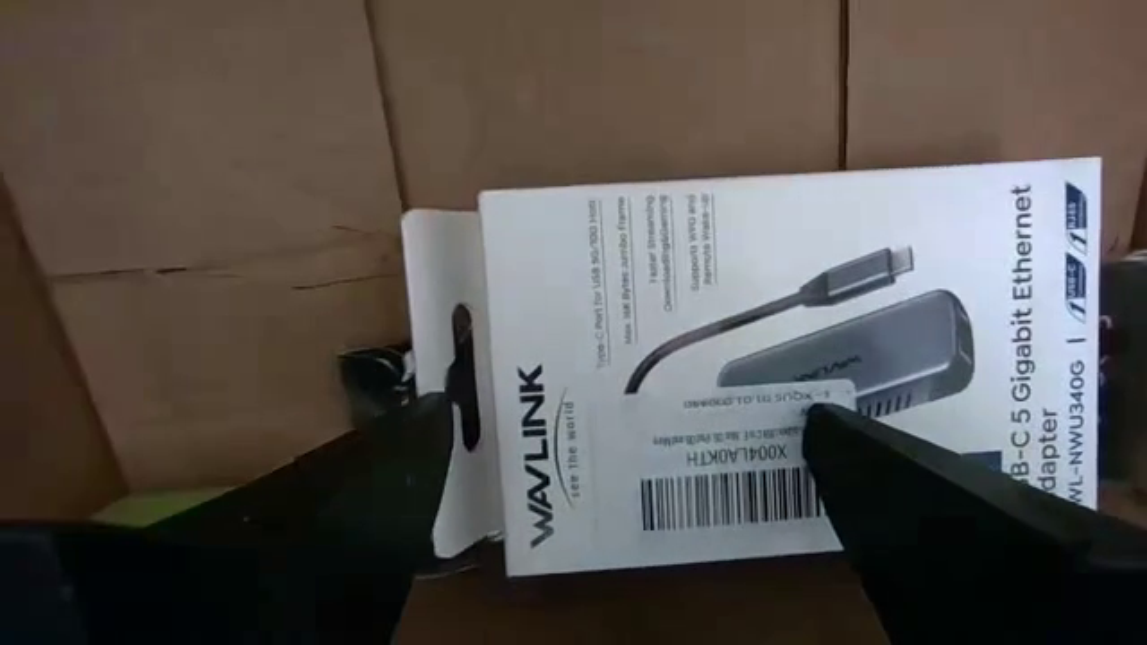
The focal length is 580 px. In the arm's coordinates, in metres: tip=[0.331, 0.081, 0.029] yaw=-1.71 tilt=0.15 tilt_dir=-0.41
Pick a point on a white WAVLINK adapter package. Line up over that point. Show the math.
White WAVLINK adapter package: pixel (753, 359)
Where the gripper would land: (631, 429)
Offset right in the image ≈ 0.022 m
Offset up in the image ≈ 0.013 m
Image right, in the arm's axes = (cos(yaw), sin(yaw)) = (cos(-1.71), sin(-1.71)) = (-0.139, -0.990)
Image up, in the arm's axes = (-sin(yaw), cos(yaw)) = (0.990, -0.139)
Move = offset right * image right + offset up * image up = 0.022 * (-0.139, -0.990) + 0.013 * (0.990, -0.139) = (0.010, -0.024) m
Target = tip + move = (0.331, 0.081) + (0.010, -0.024) = (0.341, 0.057) m
Length of the move = sqrt(0.010^2 + (-0.024)^2) = 0.026 m
Lined up already (within 0.02 m)? 0.026 >= 0.02, so no
